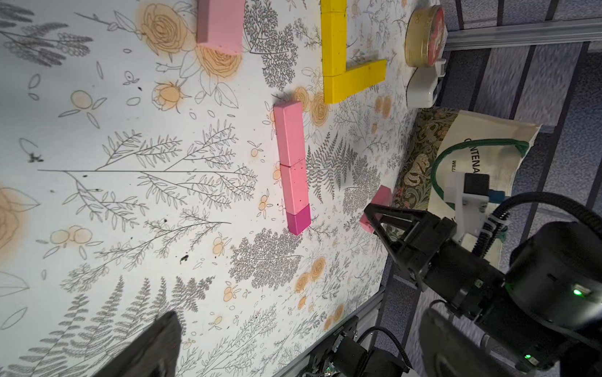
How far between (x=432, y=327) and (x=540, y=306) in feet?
0.578

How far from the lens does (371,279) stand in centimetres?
66.3

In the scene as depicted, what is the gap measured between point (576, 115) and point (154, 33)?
2.727 feet

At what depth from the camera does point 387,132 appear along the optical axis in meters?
0.492

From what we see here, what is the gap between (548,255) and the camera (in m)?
0.184

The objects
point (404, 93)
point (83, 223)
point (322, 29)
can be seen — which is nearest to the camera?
point (83, 223)

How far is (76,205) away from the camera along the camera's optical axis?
0.144 m

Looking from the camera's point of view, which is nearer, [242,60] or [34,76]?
[34,76]

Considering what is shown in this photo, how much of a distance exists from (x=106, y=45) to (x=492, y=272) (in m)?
0.359

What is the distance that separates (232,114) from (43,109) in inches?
4.58

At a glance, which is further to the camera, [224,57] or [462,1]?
[462,1]

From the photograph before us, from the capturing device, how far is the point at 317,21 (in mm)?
263

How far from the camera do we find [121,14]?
13.7 centimetres

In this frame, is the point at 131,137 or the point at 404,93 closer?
the point at 131,137

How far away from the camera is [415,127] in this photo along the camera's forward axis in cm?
61.8

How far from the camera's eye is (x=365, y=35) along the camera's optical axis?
0.341m

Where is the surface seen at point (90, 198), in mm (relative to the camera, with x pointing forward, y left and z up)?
(148, 130, -6)

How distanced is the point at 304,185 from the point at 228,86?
136mm

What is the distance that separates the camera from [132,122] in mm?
155

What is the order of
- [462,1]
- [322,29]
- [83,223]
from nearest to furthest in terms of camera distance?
1. [83,223]
2. [322,29]
3. [462,1]

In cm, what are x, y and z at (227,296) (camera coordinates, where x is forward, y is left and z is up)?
(26.1, 7.8, -10.7)

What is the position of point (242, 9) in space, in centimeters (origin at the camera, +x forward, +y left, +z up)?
(17.7, 4.4, 12.4)
